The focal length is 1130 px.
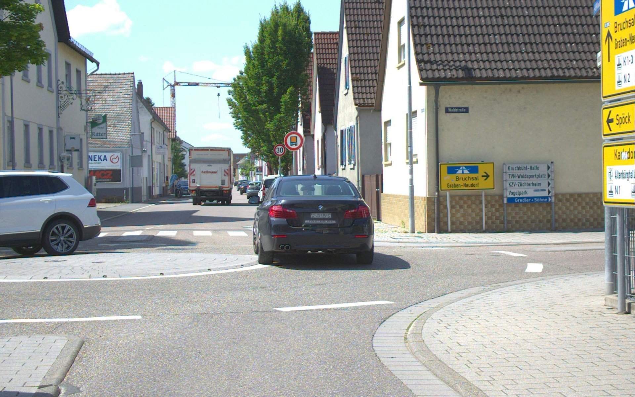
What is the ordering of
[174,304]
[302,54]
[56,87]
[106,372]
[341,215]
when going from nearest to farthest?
[106,372]
[174,304]
[341,215]
[56,87]
[302,54]

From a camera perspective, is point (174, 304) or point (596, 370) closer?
point (596, 370)

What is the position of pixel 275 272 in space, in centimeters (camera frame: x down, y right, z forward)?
(117, -61, 1711)

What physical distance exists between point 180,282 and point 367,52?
28.9 m

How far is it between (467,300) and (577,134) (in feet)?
52.3

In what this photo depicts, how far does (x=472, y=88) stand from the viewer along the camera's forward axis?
2842 centimetres

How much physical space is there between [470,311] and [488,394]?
4.62 m

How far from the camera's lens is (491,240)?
25.9 meters

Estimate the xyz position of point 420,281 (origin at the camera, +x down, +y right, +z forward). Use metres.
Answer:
(1.21, 1.47, 15.87)

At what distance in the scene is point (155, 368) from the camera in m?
9.07

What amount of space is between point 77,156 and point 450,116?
2710 centimetres

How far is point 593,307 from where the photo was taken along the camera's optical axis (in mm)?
12383

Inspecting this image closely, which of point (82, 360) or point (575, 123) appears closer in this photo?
point (82, 360)

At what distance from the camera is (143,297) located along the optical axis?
45.9ft

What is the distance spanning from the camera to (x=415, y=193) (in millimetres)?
31677

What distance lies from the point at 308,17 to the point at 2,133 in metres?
20.2

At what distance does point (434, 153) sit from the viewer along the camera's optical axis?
2860 cm

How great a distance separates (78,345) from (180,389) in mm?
2208

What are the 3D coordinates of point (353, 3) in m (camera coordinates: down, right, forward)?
(-7.77, 1.54, 46.33)

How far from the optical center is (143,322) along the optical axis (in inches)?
464

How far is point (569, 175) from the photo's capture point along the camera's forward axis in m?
28.6

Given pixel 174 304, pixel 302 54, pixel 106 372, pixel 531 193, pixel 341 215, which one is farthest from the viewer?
pixel 302 54
